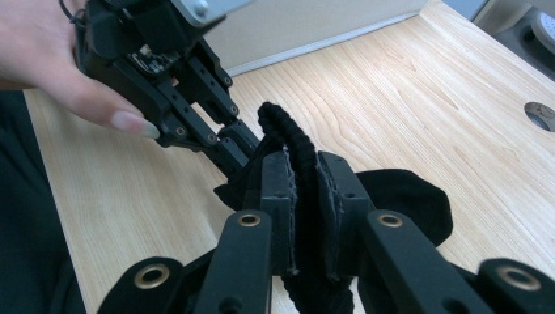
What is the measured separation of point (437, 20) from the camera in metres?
0.445

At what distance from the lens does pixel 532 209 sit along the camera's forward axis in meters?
0.279

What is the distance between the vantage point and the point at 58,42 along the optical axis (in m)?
0.151

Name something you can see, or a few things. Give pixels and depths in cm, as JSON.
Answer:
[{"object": "sock", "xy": [297, 162], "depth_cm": 10.2}]

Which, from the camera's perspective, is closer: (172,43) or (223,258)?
(223,258)

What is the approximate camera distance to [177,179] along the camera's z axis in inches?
9.57

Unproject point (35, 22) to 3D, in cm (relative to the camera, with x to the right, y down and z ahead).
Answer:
(-12.8, -7.1, 15.1)

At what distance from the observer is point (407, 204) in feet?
0.813

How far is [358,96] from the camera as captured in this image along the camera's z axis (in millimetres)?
328

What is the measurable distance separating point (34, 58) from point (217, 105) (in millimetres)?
102

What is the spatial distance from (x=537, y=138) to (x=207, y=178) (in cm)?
38.1

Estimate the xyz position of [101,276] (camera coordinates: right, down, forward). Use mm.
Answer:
(-123, 84, 197)

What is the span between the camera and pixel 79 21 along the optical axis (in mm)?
149

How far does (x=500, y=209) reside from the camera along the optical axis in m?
0.273

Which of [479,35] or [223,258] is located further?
[479,35]

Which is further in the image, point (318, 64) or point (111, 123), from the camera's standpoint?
point (318, 64)

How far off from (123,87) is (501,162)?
0.364 m

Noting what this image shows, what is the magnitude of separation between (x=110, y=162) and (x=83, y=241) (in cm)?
6.7
